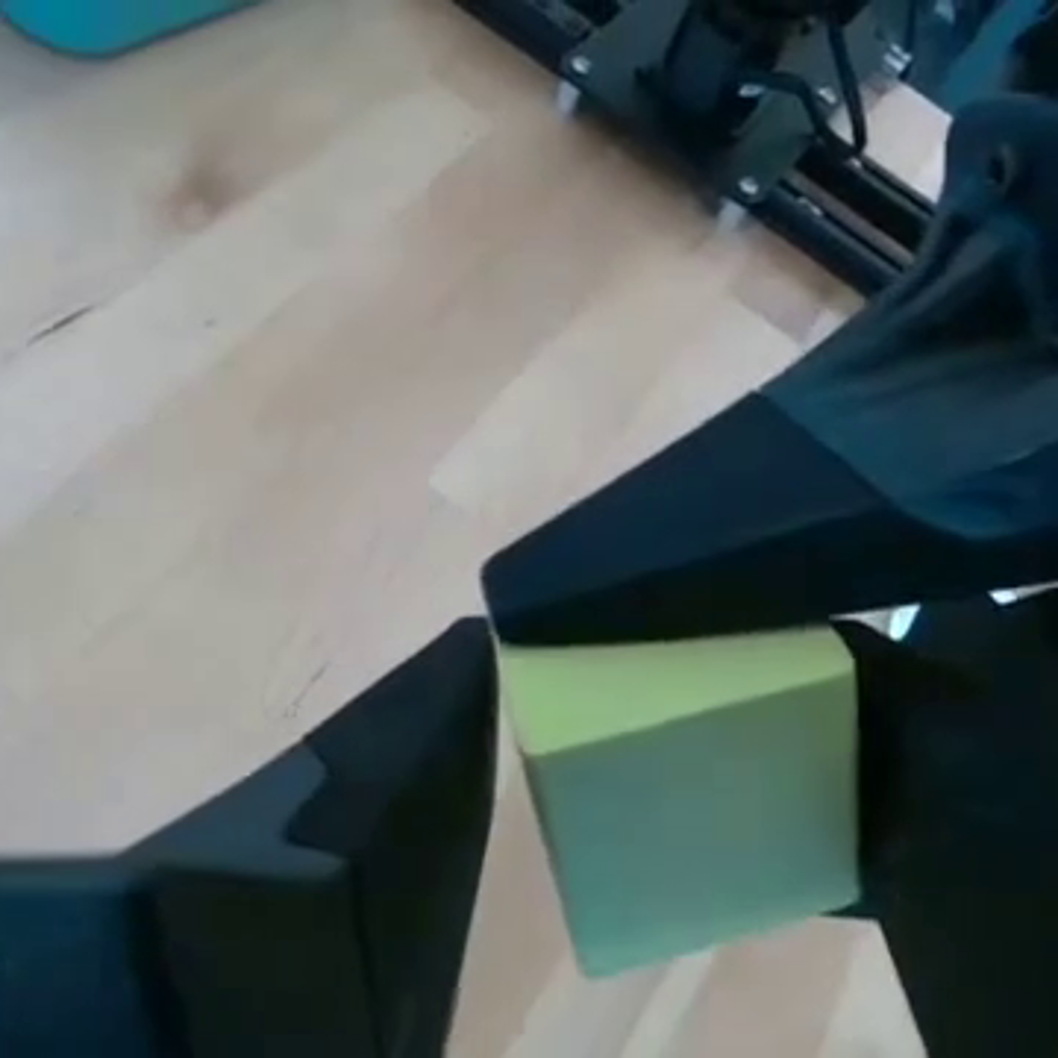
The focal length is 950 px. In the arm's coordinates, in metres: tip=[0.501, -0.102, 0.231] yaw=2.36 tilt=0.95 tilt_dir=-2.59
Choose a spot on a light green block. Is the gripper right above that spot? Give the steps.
Light green block: pixel (683, 736)
Where the gripper would land: (659, 686)
Gap right in the picture ≈ -0.006 m, after correcting for the viewing angle (in raw pixels, the point is right of the landing spot)
Gap up in the picture ≈ -0.011 m
Picture right, in the arm's axes = (cos(yaw), sin(yaw)) = (cos(2.36), sin(2.36)) = (-0.710, 0.704)
Picture up, in the arm's axes = (-sin(yaw), cos(yaw)) = (-0.704, -0.710)
Move = gap right × picture right + gap up × picture up = -0.006 × (-0.710, 0.704) + (-0.011) × (-0.704, -0.710) = (0.012, 0.004) m
Target = tip + move = (0.501, -0.102) + (0.012, 0.004) = (0.513, -0.098) m
Length of the move = √(0.012² + 0.004²) = 0.013 m
Lined up (within 0.02 m)? 0.013 < 0.02, so yes
